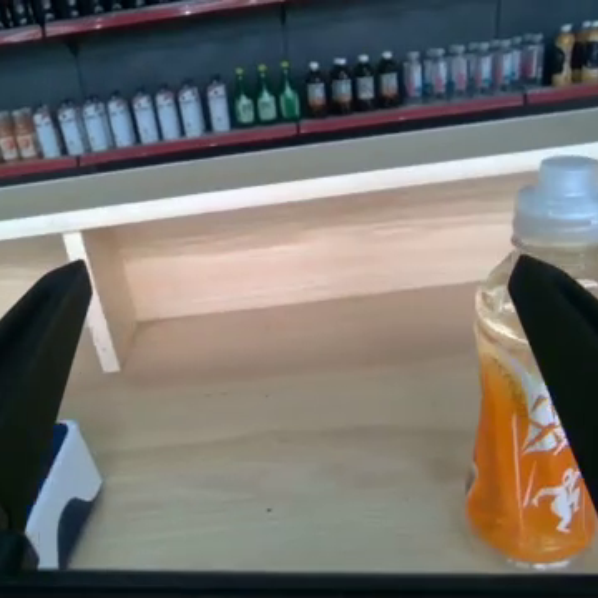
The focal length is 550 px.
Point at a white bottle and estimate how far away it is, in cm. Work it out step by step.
Position in the image: (163, 97)
Edges: (163, 85), (172, 139)
Span in the image = sqrt((172 - 163)**2 + (139 - 85)**2) = 55 px
True span ~ 18.7 cm
Depth = focal length * true span / span in the image = 550 * 18.7 / 55 = 187.0 cm
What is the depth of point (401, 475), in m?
0.368
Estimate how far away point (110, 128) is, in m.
1.906
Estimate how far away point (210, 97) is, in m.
1.863
